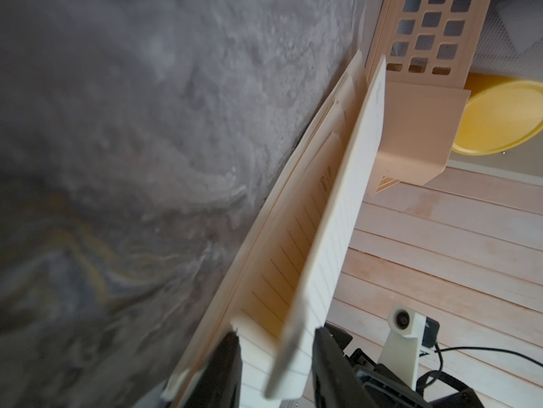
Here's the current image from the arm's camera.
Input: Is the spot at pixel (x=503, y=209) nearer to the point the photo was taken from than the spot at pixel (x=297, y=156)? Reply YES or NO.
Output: NO.
